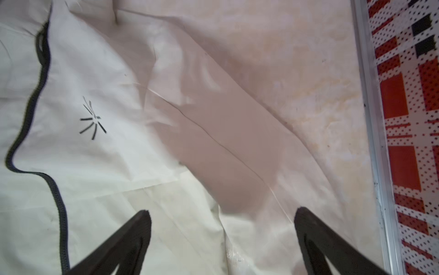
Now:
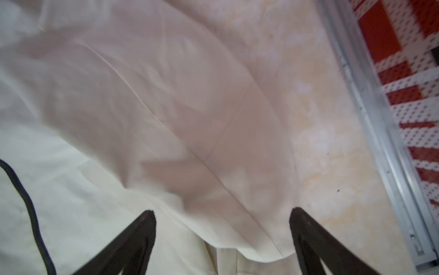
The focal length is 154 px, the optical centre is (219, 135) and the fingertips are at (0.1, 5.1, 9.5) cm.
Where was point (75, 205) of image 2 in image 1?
[111, 228]
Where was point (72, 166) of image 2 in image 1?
[117, 190]
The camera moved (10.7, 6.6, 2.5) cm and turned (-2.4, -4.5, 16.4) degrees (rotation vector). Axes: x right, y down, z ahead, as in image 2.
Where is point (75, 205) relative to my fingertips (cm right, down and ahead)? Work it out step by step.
Match in image 1: (111, 228)
Lens distortion: small
Without the rotation = (111, 228) rotated by (2.4, 4.5, -16.4) degrees = (158, 239)
Shift in x = 158 - 75 = 83 px
Pixels from centre = 158 - 219 = -61 px
Depth = (focal length * move right - pixels from centre * move ahead) / shift = (154 * 10.7 - (-61) * 2.5) / 83 = (1647.8 - (-152.5)) / 83 = 1800.3 / 83 = 21.7 cm
Right of the camera: about -20.4 cm
Down from the camera: about 9.2 cm
Offset = (right, down, depth) - fingertips = (-20.4, 9.2, 21.7) - (0.1, 5.1, 9.5) = (-20.5, 4.1, 12.2) cm
Would the fingertips close on that exact spot? no
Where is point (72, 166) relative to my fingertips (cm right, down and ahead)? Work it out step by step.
Match in image 1: (117, 190)
Lens distortion: small
Without the rotation = (117, 190) rotated by (2.4, 4.5, -16.4) degrees = (152, 204)
Shift in x = 152 - 72 = 80 px
Pixels from centre = 152 - 219 = -67 px
Depth = (focal length * move right - pixels from centre * move ahead) / shift = (154 * 10.7 - (-67) * 2.5) / 80 = (1647.8 - (-167.5)) / 80 = 1815.3 / 80 = 22.7 cm
Right of the camera: about -21.9 cm
Down from the camera: about 4.2 cm
Offset = (right, down, depth) - fingertips = (-21.9, 4.2, 22.7) - (0.1, 5.1, 9.5) = (-22.0, -0.9, 13.2) cm
Would the fingertips close on that exact spot? no
